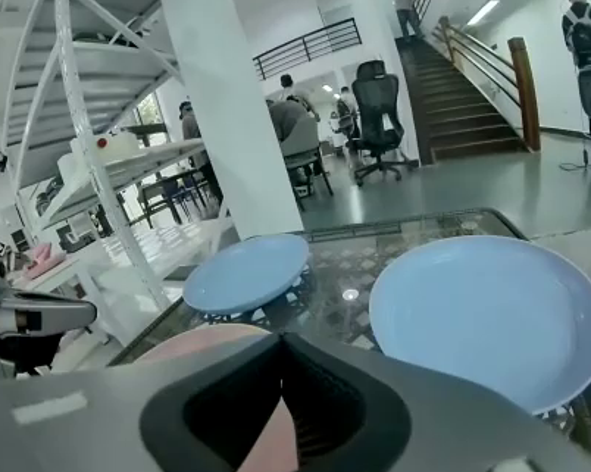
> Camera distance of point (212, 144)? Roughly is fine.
81 cm
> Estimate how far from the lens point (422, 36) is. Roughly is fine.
375 cm
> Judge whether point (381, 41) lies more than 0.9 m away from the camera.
Yes
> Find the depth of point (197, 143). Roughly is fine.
85 cm
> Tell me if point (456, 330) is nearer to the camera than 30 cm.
Yes
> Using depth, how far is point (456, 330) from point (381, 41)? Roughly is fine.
279 cm
